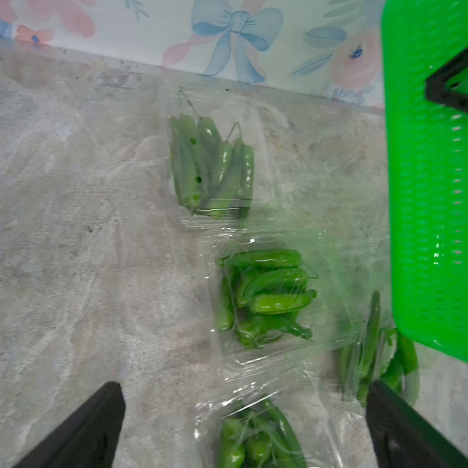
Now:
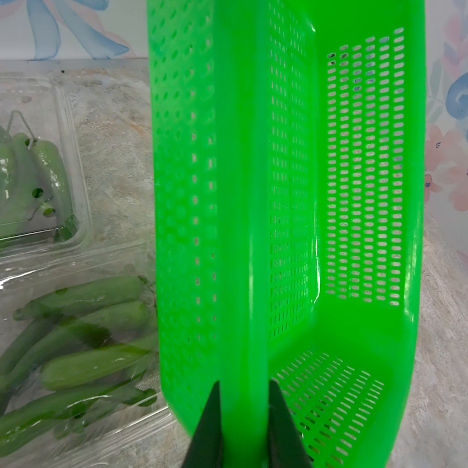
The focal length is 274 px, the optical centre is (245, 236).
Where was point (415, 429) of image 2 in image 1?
[453, 405]
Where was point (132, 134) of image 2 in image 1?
[273, 148]
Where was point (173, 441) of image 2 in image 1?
[310, 370]
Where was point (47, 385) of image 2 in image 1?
[259, 309]
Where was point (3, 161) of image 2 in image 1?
[224, 155]
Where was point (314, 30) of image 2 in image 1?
hidden
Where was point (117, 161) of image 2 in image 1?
[266, 167]
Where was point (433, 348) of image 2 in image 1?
hidden
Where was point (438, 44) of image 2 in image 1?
out of view
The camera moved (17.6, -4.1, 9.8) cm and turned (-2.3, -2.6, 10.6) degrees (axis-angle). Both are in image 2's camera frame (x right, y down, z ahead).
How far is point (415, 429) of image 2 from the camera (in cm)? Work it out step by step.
Match in image 1: (453, 405)
Lens distortion: small, but non-square pixels can throw off triangulation
Depth ≈ 29.7 cm
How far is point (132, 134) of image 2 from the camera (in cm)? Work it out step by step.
Match in image 1: (273, 148)
Lens distortion: small, but non-square pixels can throw off triangulation
Depth ≈ 33.4 cm
